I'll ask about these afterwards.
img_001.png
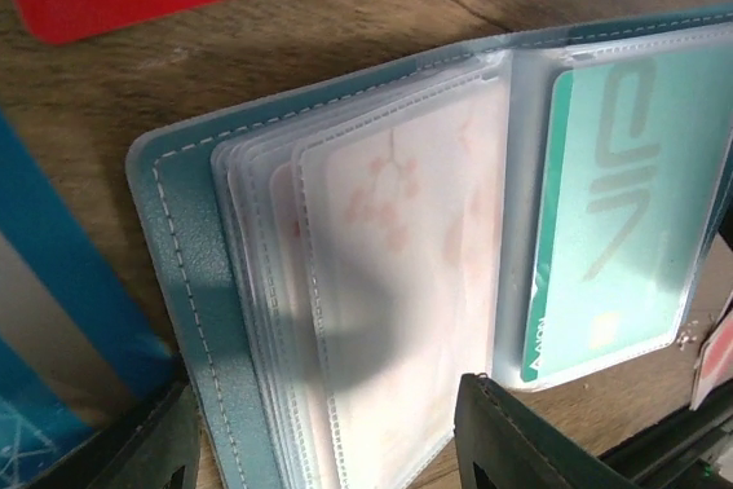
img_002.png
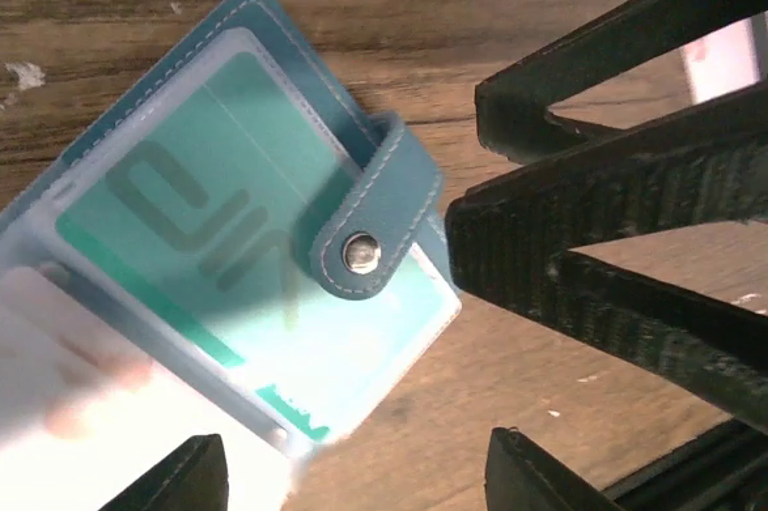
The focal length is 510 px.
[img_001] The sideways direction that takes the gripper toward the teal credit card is right.
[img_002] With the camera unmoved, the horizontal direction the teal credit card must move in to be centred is right.
